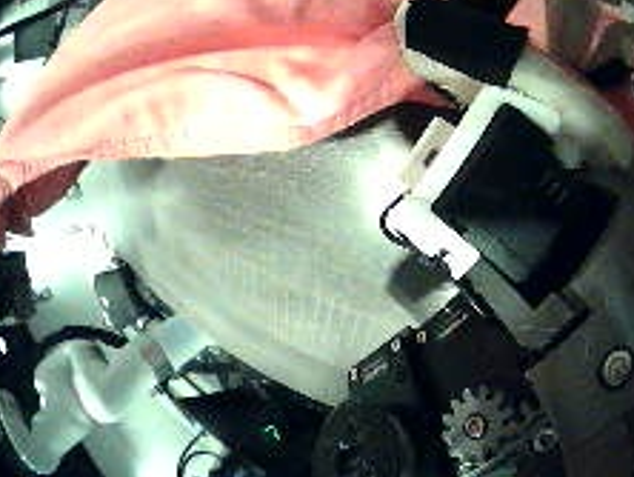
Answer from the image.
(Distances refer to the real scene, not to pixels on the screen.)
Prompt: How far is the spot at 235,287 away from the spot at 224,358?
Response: 0.404 meters.

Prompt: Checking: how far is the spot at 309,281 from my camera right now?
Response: 0.144 meters.

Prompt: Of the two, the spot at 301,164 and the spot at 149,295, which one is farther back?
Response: The spot at 149,295.

